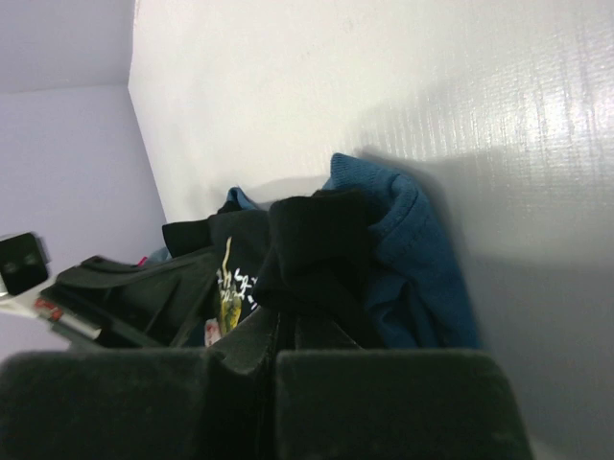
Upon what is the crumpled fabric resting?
A white tabletop

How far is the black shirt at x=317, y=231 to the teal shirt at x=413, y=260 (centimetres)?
Straight-line distance, the black shirt at x=317, y=231 to the teal shirt at x=413, y=260: 2.8cm.

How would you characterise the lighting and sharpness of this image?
Rather dim and slightly soft

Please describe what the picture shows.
Crumpled black and blue fabric, with a light-coloured print on the black part, lies on a white surface, with dark gripper parts visible at the bottom and another dark mechanical device at the left.

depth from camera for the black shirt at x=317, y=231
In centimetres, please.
From the viewpoint of this photo, the black shirt at x=317, y=231 is 10.3cm away.

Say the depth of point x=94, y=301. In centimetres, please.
Point x=94, y=301 is at a depth of 27.3cm.

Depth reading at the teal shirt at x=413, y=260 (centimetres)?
The camera's distance to the teal shirt at x=413, y=260 comes out to 10.6cm.

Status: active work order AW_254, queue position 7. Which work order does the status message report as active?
AW_254

